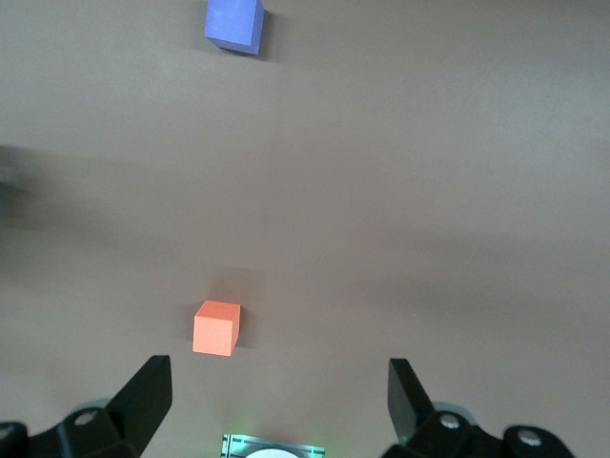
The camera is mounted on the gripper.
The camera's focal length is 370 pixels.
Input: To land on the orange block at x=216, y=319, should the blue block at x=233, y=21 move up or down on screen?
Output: down
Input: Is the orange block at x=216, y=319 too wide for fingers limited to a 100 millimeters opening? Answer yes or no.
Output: no
